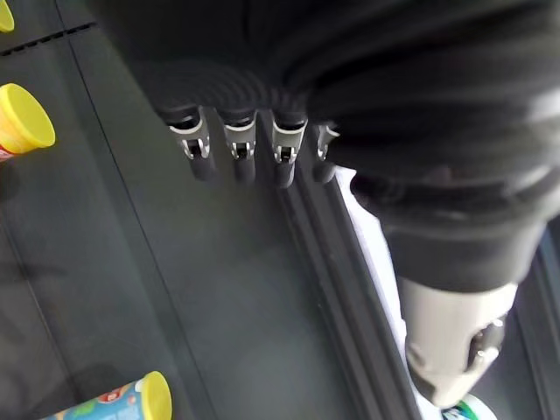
Which of the two, the spot at pixel (10, 345) or the spot at pixel (481, 360), is further from the camera? Answer in a sentence. Answer: When the spot at pixel (10, 345) and the spot at pixel (481, 360) are compared by camera distance, the farther is the spot at pixel (10, 345).
What's the z-distance of the spot at pixel (126, 302) from the camera? Answer in a sentence. Answer: Along the camera's viewing axis, the spot at pixel (126, 302) is 46.3 centimeters out.
I need to know which of the spot at pixel (232, 357) and the spot at pixel (254, 19) is farther from the camera. Answer in a sentence. Answer: Of the spot at pixel (232, 357) and the spot at pixel (254, 19), the more distant from the viewpoint is the spot at pixel (232, 357).
What's the depth to the spot at pixel (31, 112)? Answer in a sentence. Answer: Looking through the camera, the spot at pixel (31, 112) is about 29.0 centimeters away.
Tell me how far into the scene the spot at pixel (486, 379) sits, measured from the camera. Answer in a sentence. Answer: From the viewpoint of this photo, the spot at pixel (486, 379) is 56.5 centimeters away.
